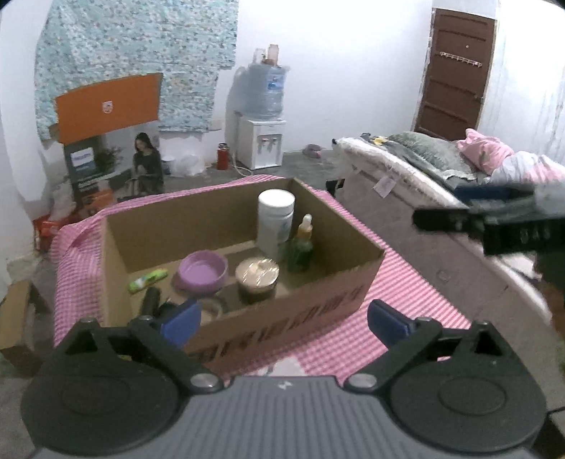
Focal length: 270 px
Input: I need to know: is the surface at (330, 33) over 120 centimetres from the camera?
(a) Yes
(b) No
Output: a
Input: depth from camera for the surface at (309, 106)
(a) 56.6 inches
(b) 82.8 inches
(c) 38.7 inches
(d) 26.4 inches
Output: b
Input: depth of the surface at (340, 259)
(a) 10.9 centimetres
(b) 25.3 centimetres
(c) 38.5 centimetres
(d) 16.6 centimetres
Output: c
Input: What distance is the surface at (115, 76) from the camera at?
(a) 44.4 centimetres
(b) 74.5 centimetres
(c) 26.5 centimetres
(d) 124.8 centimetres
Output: d
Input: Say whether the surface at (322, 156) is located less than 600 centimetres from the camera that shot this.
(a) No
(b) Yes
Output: b
